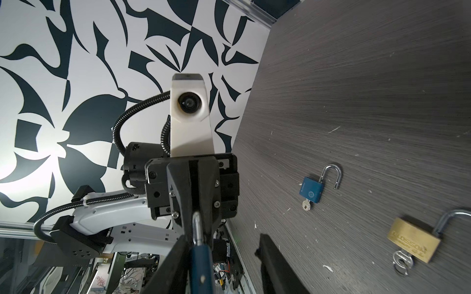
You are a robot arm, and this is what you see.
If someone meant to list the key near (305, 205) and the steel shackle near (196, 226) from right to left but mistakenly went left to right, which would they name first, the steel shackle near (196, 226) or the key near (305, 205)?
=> the steel shackle
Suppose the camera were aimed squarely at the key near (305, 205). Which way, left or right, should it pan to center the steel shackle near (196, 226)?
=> left
